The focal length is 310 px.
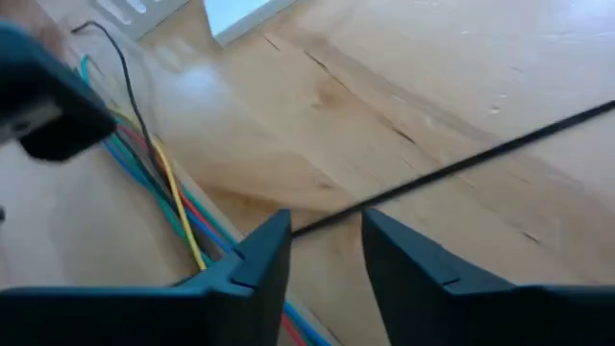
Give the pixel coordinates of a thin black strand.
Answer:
(480, 157)

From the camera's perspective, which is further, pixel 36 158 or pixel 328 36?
pixel 328 36

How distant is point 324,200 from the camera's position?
14.3 cm

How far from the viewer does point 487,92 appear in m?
0.135

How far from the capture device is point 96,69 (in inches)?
9.61

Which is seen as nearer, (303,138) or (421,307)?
(421,307)

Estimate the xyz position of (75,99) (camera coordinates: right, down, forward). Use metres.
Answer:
(-0.097, -0.030, 0.129)

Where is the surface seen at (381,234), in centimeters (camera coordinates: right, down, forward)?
(2.0, 1.7, 8.4)

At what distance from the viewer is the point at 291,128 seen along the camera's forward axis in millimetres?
162

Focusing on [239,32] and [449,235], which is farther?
[239,32]

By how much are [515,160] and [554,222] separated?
0.027m

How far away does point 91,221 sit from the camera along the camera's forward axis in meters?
0.188

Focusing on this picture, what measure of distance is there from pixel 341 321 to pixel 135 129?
17.3cm

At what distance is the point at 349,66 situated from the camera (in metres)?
0.163

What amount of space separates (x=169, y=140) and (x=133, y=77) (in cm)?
7.4

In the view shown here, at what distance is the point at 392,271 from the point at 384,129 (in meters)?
0.082

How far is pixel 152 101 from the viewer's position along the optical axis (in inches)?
8.11

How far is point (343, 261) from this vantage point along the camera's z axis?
0.131 meters
